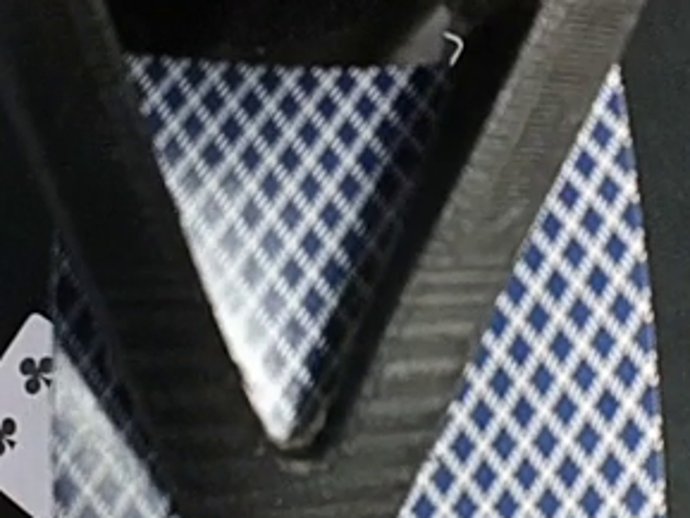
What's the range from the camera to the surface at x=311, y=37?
7.9 cm
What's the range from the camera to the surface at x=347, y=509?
6.9 cm
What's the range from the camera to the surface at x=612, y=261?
7.6 cm
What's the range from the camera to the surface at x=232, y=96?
7.6 cm
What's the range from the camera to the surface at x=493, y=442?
7.2 cm
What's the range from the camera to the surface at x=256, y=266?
7.3 cm
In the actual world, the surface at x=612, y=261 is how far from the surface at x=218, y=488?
4.3 cm
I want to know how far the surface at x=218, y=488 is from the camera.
6.7 cm
